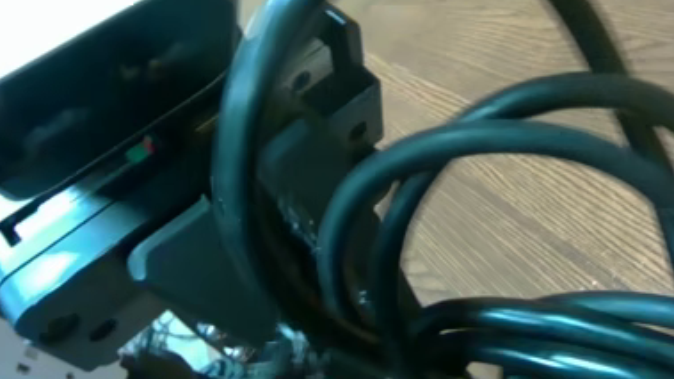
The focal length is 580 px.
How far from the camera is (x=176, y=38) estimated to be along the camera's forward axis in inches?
3.31

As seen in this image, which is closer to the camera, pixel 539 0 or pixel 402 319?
pixel 402 319

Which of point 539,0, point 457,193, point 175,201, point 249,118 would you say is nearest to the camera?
point 249,118

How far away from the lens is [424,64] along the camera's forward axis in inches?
28.90

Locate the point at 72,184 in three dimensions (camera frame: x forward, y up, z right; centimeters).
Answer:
(12.4, 0.1, -5.3)

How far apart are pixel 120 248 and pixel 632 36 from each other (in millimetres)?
508

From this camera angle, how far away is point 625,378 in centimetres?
7.3

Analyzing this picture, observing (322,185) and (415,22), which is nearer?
(322,185)

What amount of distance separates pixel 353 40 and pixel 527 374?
9.9cm

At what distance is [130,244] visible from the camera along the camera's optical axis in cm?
12.1

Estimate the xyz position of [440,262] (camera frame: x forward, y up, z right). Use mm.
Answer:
(518, -65, 94)

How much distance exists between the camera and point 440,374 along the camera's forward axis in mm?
103

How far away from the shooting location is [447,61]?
699 mm

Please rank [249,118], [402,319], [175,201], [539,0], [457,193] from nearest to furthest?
[249,118], [402,319], [175,201], [457,193], [539,0]

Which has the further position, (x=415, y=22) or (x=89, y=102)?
(x=415, y=22)

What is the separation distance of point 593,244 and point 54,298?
381 mm

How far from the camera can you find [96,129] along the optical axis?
0.094m

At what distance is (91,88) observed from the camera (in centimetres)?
8.0

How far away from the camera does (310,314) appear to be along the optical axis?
0.101m

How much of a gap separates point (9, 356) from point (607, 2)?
1.902 feet

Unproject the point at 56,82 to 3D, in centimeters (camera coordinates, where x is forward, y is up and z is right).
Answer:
(7.3, 1.3, -3.3)

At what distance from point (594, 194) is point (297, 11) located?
416 mm

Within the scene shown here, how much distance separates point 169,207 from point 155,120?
20 millimetres
